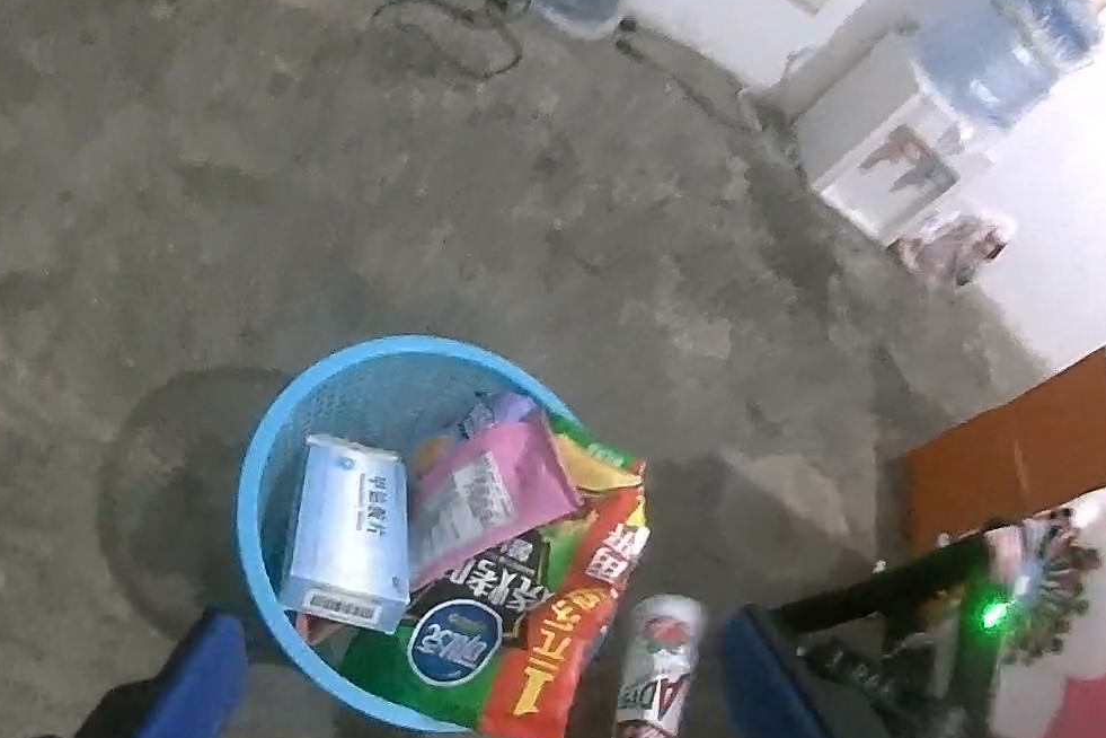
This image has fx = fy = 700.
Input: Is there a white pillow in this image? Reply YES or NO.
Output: NO.
Input: At which pixel can you see the blue basket, and how far away, in inches?
Output: (293,403), 16.4 inches
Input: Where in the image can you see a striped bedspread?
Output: There isn't a striped bedspread in this view.
Input: Find a pale box. Give the pixel, then the depth in inches.
Output: (351,537), 16.4 inches
